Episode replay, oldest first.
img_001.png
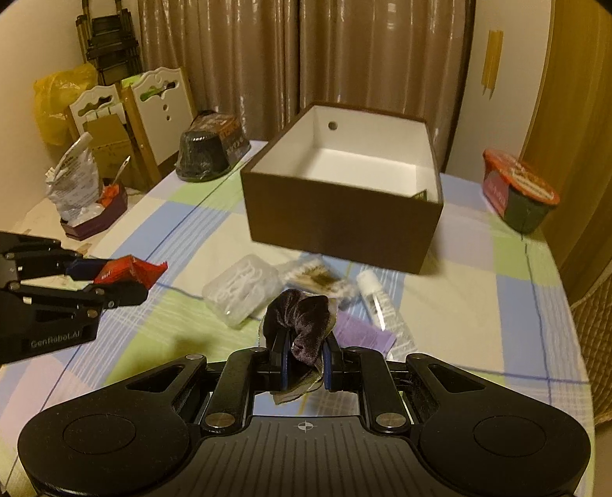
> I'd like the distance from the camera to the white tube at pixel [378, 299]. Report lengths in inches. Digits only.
12.2
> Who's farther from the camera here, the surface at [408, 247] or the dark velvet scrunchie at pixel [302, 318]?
surface at [408, 247]
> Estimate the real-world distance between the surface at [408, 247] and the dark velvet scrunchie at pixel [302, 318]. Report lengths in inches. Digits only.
9.9
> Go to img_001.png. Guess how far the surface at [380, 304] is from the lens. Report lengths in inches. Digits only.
12.0
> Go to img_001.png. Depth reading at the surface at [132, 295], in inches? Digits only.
7.2
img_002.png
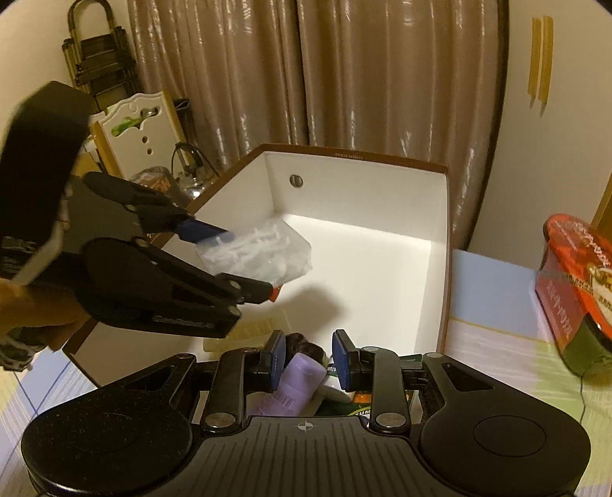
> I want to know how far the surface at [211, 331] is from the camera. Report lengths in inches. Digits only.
5.8
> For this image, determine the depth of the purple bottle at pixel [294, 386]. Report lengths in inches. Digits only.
7.7
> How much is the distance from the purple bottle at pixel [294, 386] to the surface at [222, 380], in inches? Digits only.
5.5
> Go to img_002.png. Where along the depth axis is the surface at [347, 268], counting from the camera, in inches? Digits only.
13.5
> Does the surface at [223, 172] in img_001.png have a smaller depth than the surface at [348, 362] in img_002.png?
no
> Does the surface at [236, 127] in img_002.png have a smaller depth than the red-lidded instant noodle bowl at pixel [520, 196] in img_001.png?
no
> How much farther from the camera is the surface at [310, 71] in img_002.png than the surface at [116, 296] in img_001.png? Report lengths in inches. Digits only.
33.6
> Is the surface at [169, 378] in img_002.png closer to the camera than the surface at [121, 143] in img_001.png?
yes
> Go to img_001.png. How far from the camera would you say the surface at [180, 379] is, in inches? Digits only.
2.8
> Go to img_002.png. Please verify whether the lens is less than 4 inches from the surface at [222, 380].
yes
